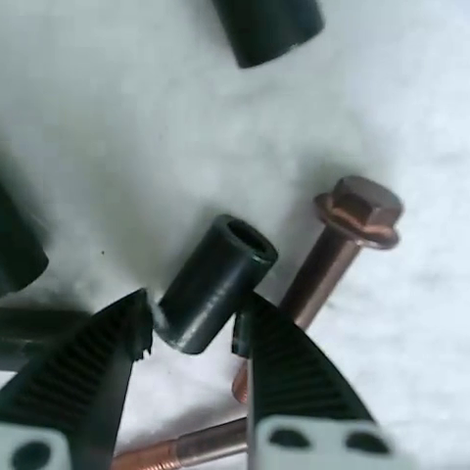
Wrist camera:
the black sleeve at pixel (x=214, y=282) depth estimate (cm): 12
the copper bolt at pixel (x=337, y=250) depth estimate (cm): 12
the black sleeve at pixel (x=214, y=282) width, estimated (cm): 2
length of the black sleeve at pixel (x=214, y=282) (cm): 4
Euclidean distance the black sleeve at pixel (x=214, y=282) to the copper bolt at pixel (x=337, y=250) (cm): 3
